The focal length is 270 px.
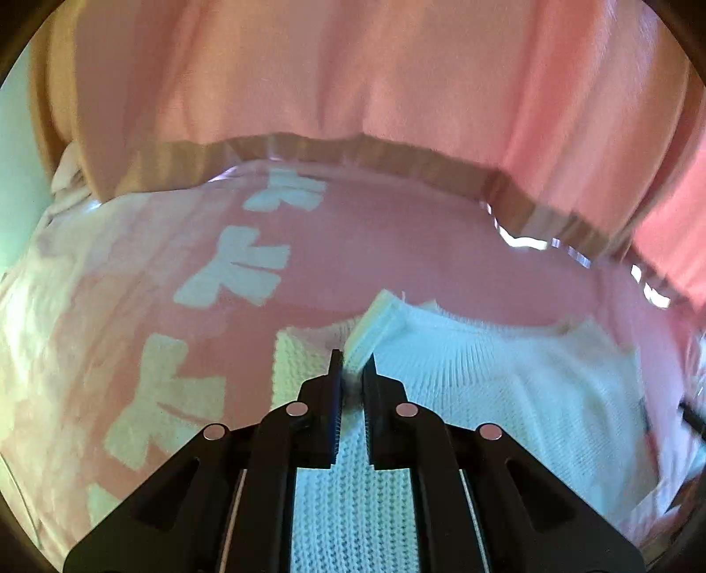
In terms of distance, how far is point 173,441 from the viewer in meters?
0.138

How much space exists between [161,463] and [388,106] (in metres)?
0.415

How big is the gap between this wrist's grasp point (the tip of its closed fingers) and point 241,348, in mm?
107

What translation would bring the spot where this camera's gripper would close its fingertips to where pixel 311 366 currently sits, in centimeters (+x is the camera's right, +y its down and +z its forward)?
(-2.2, 0.8, 1.5)

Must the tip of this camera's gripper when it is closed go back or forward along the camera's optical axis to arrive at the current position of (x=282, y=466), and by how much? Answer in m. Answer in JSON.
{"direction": "back", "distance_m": 0.073}

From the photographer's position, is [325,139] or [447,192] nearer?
[325,139]

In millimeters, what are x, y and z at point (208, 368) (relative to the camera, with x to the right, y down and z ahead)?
(-107, 59, 180)

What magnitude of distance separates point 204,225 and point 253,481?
288 mm

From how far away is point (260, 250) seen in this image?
262 millimetres

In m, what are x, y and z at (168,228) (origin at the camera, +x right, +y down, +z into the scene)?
(-0.210, -0.071, 0.258)

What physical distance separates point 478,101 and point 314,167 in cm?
24.2

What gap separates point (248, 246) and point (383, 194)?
200 millimetres

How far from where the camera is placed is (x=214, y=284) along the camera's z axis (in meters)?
0.227

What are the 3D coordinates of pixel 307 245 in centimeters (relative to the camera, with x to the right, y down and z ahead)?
(-4.5, -4.6, 27.7)

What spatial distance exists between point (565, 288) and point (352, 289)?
0.334 m

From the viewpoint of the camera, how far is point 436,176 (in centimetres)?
36.8

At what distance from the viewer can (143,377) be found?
6.29 inches

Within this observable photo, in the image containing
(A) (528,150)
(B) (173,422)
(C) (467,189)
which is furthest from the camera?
(C) (467,189)

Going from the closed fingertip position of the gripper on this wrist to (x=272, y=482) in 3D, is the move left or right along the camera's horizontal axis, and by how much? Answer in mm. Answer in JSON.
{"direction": "left", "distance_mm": 19}

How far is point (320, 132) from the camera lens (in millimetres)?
301

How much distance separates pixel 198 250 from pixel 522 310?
36.4 cm

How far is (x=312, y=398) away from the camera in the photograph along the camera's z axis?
9.0 centimetres

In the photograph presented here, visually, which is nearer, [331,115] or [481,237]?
[331,115]

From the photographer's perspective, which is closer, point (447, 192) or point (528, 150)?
point (528, 150)

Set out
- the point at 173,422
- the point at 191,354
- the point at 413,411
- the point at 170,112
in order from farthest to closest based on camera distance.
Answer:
the point at 170,112 → the point at 191,354 → the point at 173,422 → the point at 413,411

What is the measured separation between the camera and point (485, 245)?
0.339 meters

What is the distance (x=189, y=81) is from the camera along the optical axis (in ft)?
0.653
